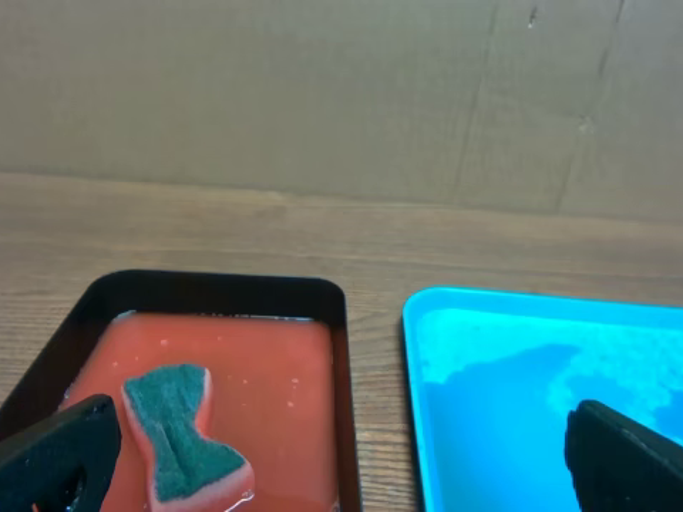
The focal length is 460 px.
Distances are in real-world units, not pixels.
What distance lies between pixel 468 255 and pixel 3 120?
1.978ft

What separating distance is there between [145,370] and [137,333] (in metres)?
0.040

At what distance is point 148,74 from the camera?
0.558 meters

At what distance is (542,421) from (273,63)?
0.470 metres

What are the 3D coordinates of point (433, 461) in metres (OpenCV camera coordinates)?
(0.054, 0.122, 0.272)

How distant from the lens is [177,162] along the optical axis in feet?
2.005

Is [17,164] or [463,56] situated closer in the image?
[463,56]

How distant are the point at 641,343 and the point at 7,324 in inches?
20.22

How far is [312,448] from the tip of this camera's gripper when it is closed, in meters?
0.197

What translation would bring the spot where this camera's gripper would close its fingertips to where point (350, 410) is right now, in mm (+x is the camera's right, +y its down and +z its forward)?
(6, 55, 172)

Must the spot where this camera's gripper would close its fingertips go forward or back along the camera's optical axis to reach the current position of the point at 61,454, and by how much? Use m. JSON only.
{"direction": "back", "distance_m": 0.019}

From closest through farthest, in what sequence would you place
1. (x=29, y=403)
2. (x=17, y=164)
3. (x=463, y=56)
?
(x=29, y=403) → (x=463, y=56) → (x=17, y=164)

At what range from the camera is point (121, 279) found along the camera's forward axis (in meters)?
0.349

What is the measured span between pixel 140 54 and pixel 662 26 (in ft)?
1.998

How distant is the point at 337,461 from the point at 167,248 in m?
0.295

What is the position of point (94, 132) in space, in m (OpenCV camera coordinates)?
(-0.318, -0.159, 0.595)

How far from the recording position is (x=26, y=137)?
1.965 feet

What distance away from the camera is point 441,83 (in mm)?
558

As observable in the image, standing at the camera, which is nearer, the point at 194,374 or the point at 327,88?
the point at 194,374

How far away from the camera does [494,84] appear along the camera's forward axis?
0.557m

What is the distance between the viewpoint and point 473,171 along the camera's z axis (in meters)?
0.609

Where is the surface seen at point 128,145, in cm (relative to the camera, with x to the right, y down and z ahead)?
(-27.6, -14.3, 60.1)

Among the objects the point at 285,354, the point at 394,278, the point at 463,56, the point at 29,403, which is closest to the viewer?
the point at 29,403

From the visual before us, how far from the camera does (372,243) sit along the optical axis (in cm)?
51.2

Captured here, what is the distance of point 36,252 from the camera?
0.443 m

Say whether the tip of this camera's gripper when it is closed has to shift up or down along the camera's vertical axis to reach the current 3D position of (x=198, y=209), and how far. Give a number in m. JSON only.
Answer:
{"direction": "up", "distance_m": 0.089}
